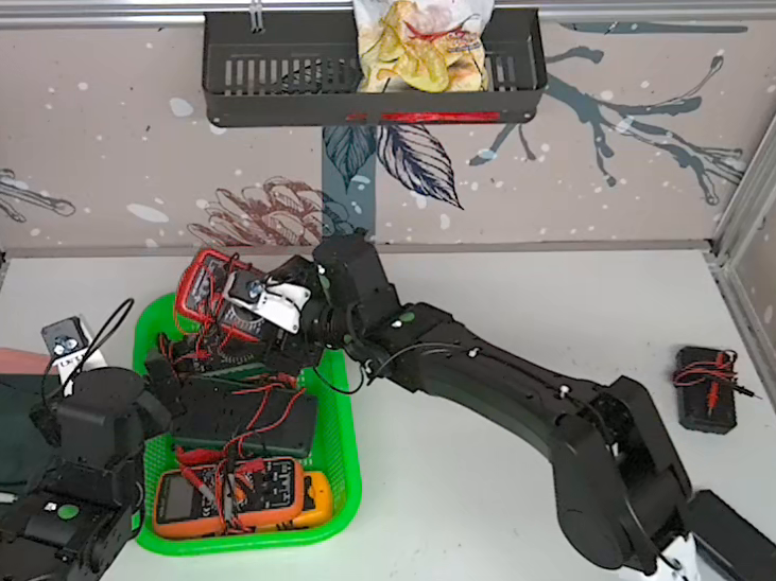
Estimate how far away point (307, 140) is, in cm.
114.1
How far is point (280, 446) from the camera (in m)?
0.910
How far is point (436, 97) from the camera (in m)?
0.875
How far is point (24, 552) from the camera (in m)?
0.558
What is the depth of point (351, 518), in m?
0.854
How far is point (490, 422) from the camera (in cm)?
68.3
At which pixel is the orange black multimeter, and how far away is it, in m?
(238, 494), 0.865 m
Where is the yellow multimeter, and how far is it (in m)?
(316, 511), 0.893 m
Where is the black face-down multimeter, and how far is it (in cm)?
(255, 412), 91.8 cm
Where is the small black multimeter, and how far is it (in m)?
(705, 376), 1.018 m
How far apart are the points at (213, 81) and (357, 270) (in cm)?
34.4
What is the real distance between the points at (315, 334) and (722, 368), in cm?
56.8
